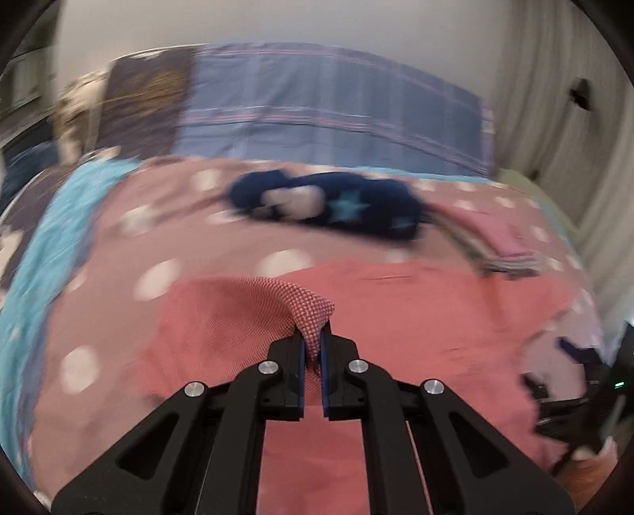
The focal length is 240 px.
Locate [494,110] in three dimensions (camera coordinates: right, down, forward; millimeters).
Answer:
(1204, -993, 1084)

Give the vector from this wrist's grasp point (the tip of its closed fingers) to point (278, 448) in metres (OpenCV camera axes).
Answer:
(-0.033, 0.138, 0.041)

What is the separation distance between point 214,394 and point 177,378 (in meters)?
0.16

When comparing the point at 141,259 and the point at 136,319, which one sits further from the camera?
the point at 141,259

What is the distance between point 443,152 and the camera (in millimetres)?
952

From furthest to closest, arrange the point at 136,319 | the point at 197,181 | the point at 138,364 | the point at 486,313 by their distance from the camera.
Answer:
the point at 197,181 → the point at 486,313 → the point at 136,319 → the point at 138,364

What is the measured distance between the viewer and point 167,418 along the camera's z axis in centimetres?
5.0

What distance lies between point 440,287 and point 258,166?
54.2 centimetres

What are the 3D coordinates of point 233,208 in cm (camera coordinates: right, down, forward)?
(-16.0, -9.8, 45.6)

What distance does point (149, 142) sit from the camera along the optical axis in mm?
698

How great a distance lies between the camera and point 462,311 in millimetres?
324

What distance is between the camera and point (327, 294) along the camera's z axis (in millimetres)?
316

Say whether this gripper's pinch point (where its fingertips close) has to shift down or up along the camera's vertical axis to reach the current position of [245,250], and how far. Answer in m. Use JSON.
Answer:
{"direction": "up", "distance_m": 0.047}

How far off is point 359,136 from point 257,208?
633 millimetres

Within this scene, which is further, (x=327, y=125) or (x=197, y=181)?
(x=327, y=125)

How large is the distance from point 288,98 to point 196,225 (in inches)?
26.42

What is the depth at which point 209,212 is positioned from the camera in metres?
0.46

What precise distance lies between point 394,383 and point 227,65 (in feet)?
3.60

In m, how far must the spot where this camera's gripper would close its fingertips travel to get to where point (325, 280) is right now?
0.20

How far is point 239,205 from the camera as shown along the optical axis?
0.44m

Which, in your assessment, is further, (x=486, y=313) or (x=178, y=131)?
(x=178, y=131)

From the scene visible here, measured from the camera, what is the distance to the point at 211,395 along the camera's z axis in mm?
66

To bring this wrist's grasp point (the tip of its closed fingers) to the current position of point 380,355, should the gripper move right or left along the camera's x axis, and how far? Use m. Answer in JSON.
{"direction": "right", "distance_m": 0.075}

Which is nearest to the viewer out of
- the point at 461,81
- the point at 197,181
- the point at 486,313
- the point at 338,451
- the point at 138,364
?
the point at 338,451

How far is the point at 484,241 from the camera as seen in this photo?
15.25 inches

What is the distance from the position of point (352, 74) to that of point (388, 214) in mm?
796

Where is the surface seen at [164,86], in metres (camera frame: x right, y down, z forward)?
(-0.608, -0.690, 0.660)
